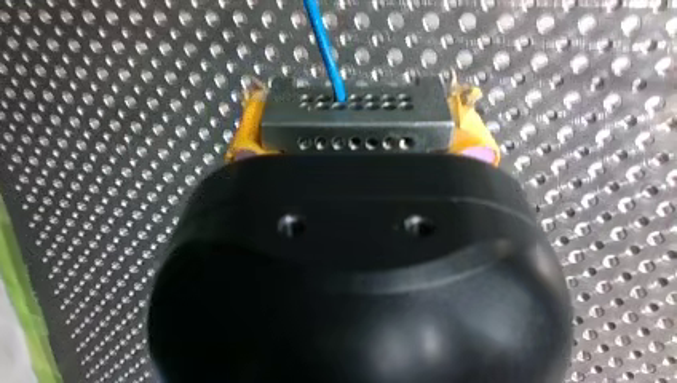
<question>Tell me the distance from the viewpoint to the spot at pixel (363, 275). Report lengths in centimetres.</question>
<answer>Around 6.8 cm.</answer>
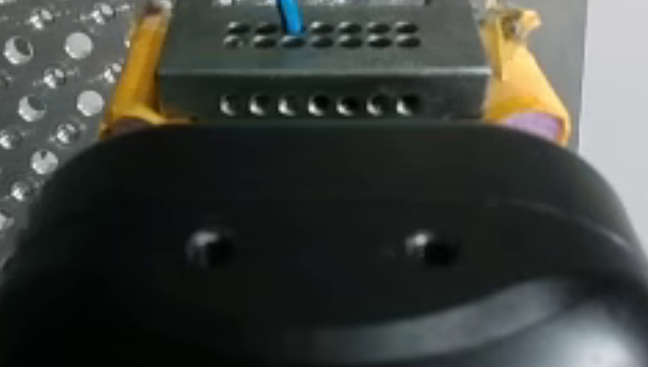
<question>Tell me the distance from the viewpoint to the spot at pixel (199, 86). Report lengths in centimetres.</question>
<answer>Around 12.0 cm.</answer>
